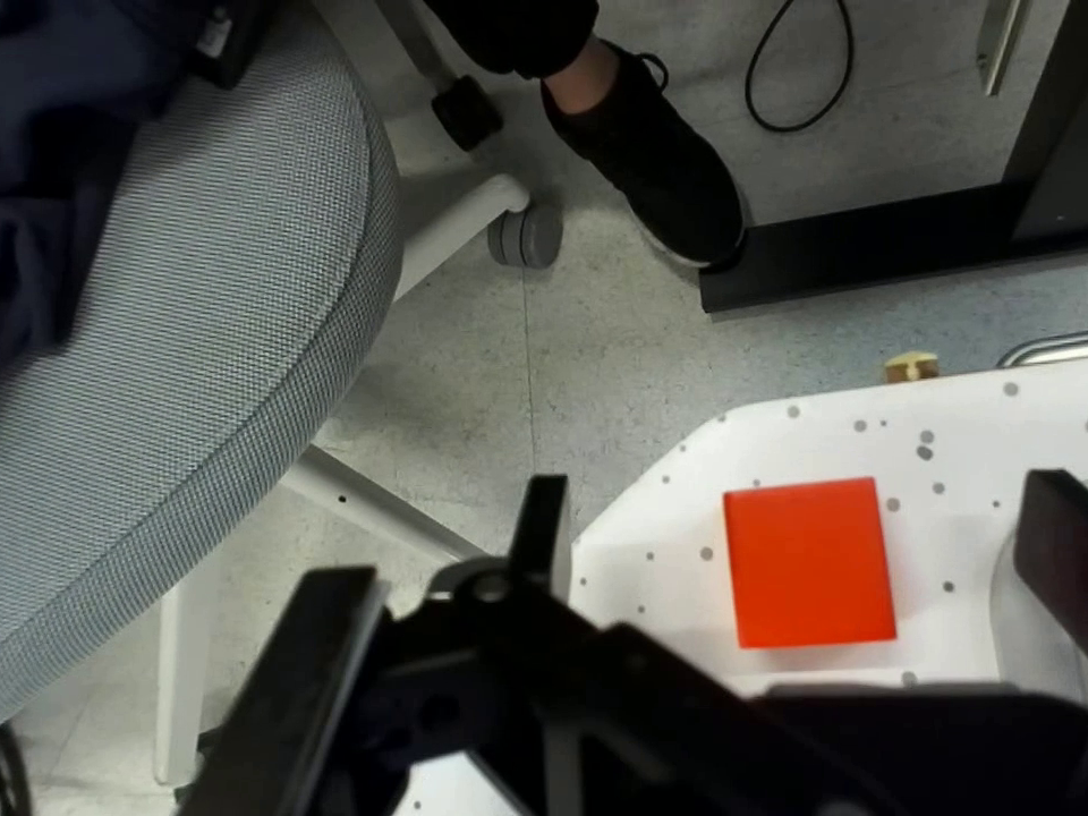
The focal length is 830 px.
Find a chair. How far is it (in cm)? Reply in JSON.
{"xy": [217, 340], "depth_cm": 35.7}
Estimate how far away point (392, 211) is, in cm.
38.4
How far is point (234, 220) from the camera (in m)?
0.37
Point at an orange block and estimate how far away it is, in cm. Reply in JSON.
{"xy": [809, 563], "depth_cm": 16.1}
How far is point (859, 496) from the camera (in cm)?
15.9
